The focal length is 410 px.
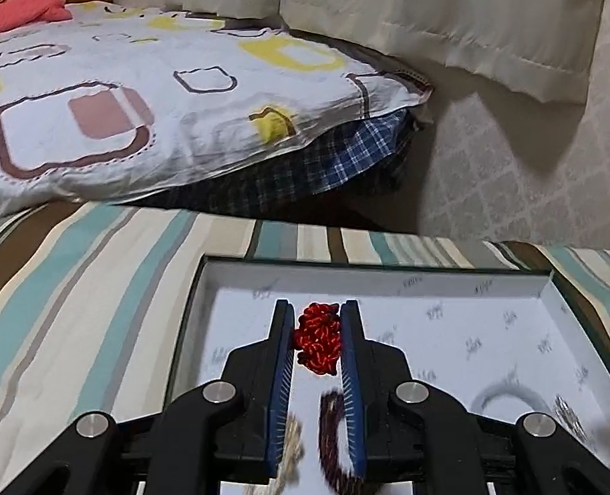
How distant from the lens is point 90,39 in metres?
0.986

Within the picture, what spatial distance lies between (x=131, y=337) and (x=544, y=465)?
0.297 meters

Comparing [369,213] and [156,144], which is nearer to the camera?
[156,144]

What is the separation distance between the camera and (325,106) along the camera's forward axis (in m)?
0.759

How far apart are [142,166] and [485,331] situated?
48.0 centimetres

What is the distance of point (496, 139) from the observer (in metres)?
0.875

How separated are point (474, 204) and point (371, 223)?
0.357m

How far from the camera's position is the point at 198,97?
67.4 cm

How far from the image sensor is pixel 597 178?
732 millimetres

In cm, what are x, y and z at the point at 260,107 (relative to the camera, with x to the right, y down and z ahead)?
(-8.0, -24.8, 70.2)

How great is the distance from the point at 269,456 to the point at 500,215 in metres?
1.022

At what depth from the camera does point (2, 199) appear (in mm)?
403

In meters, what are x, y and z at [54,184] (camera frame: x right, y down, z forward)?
(-0.320, -0.074, 0.451)

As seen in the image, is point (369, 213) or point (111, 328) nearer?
point (111, 328)

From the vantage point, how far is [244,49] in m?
0.894

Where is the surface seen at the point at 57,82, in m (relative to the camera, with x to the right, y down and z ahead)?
(-0.467, -0.296, 0.621)

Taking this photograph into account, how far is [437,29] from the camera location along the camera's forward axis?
795 millimetres

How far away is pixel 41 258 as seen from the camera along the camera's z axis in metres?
0.348

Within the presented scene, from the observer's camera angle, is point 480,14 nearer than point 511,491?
No

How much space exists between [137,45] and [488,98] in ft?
2.913

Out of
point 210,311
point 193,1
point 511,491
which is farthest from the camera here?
point 193,1

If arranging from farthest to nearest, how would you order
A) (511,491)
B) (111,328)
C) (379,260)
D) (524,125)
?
(524,125)
(379,260)
(111,328)
(511,491)

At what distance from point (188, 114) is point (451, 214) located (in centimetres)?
73.5
